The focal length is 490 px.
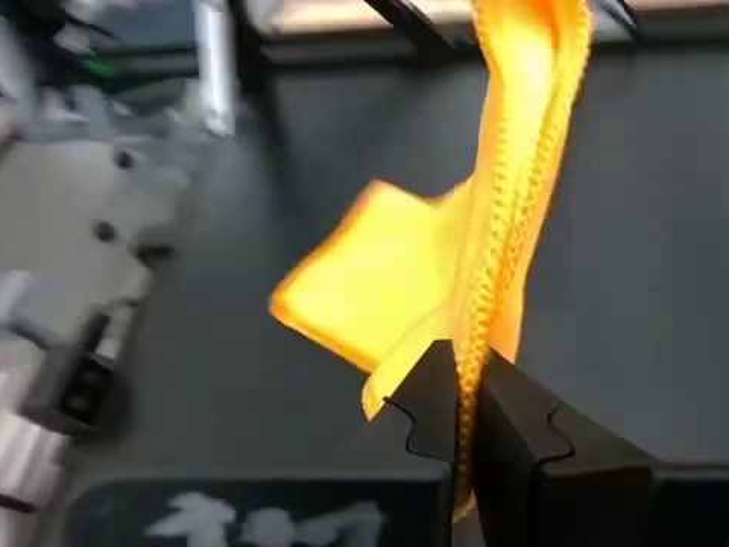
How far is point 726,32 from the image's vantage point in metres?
0.490

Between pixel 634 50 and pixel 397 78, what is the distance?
0.256 meters

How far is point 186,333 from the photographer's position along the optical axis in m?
0.380

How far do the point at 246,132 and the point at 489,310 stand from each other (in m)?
0.480

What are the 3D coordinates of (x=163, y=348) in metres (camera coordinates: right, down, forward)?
(-0.147, 0.056, 0.376)

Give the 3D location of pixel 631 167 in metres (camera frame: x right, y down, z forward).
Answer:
(0.231, -0.091, 0.405)

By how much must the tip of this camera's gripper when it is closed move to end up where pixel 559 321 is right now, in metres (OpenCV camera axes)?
(0.116, 0.014, 0.225)

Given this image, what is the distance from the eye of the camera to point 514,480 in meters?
0.065

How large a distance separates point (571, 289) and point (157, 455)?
30.4 cm

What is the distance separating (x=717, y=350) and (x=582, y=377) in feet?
0.302

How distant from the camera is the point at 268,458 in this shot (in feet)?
1.028

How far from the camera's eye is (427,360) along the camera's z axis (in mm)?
91

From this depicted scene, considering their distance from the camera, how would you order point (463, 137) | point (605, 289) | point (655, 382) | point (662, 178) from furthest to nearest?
1. point (463, 137)
2. point (662, 178)
3. point (605, 289)
4. point (655, 382)

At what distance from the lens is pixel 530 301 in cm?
34.6

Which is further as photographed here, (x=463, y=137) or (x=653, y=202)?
(x=463, y=137)

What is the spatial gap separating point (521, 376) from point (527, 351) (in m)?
0.258

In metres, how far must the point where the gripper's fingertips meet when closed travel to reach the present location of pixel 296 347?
0.261

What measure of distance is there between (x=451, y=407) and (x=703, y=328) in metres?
0.323

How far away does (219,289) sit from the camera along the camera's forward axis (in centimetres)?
40.1

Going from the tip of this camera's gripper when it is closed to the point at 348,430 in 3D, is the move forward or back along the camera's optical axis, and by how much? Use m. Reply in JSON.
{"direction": "forward", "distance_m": 0.207}

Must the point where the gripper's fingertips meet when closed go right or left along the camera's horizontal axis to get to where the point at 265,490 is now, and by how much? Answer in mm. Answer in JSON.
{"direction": "left", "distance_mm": 27}

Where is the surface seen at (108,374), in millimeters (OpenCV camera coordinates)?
(-179, 71, 361)

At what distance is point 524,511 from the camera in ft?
0.201

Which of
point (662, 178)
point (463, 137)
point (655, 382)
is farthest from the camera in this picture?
point (463, 137)

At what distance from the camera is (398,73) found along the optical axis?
54.4 centimetres

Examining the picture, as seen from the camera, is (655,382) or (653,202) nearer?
(655,382)

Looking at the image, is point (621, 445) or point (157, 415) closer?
point (621, 445)
